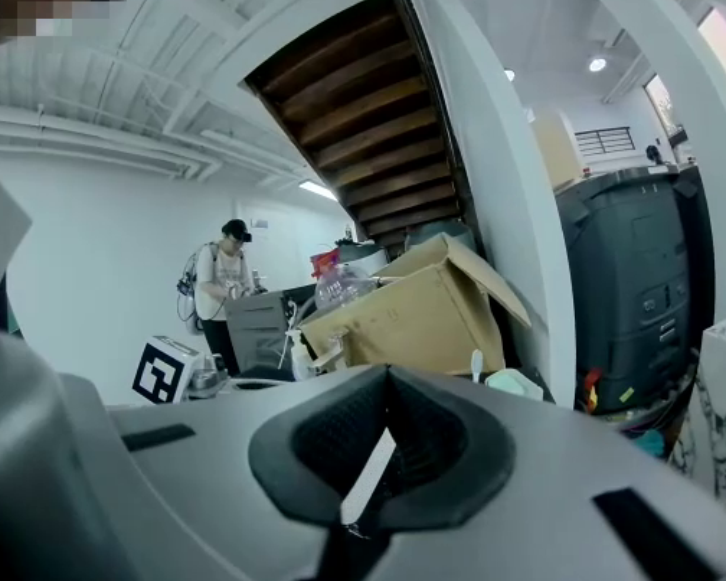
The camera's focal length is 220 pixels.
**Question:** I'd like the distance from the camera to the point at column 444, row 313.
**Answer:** around 47.6 cm

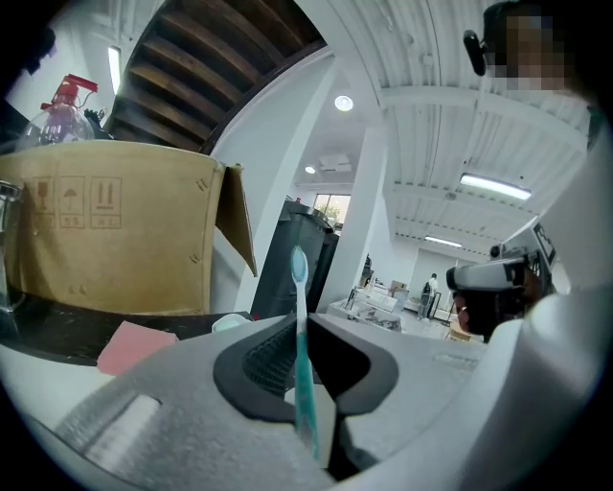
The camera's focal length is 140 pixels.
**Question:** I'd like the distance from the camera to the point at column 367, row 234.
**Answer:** around 116.3 cm

